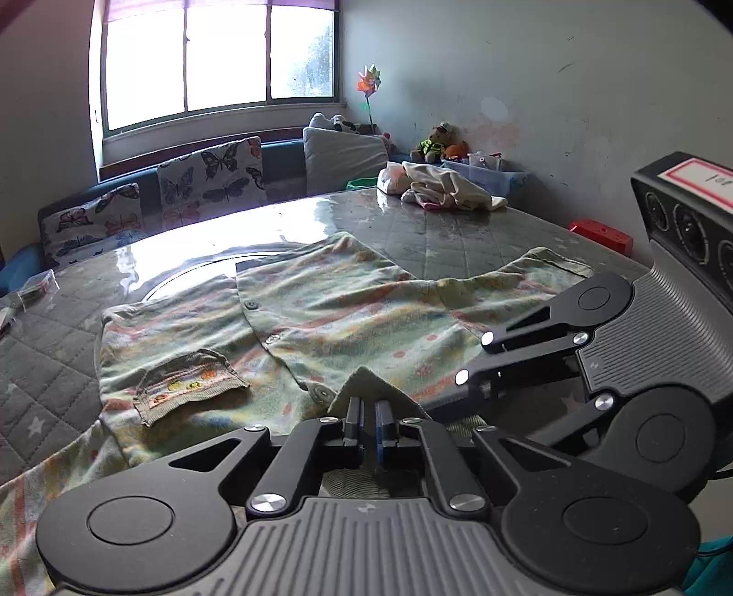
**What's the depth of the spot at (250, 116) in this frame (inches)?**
It's roughly 87.2 inches from the lens.

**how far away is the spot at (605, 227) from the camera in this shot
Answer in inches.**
The depth is 50.9 inches.

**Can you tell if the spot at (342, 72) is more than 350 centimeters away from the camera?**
No.

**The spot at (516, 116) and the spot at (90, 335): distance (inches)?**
Looks like 79.8 inches.

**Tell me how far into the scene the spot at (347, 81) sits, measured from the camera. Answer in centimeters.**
Around 246.2 centimeters.

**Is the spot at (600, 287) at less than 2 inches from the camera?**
No.

